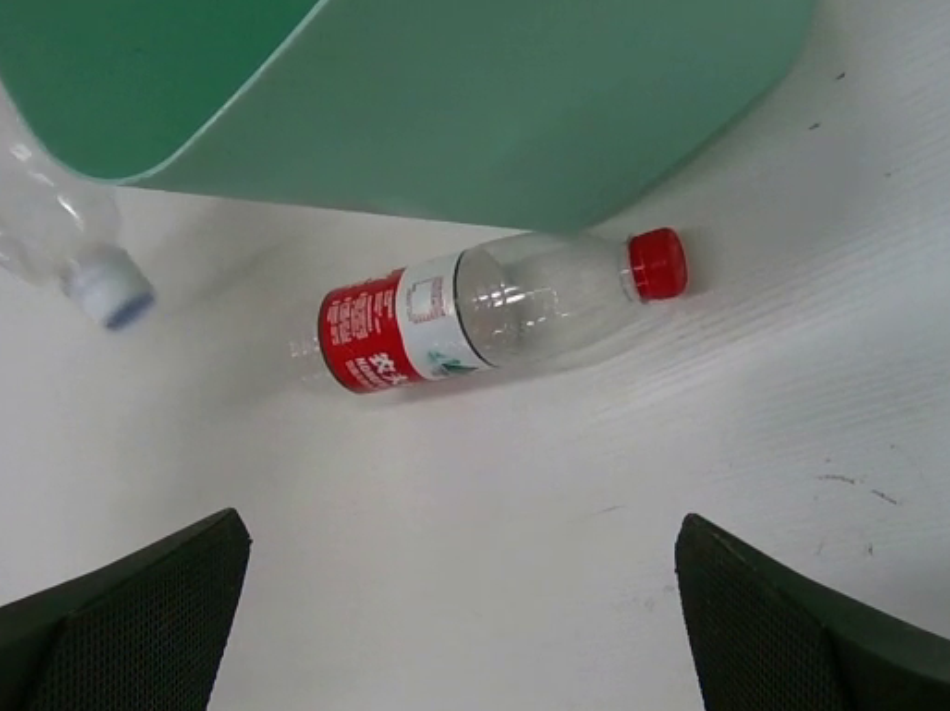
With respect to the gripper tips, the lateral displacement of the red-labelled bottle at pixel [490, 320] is 5 millimeters right.
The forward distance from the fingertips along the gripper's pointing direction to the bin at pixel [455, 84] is 102 millimeters.
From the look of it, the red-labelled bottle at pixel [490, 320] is 367 millimeters from the camera.
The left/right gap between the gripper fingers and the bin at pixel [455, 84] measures 3 millimeters left.
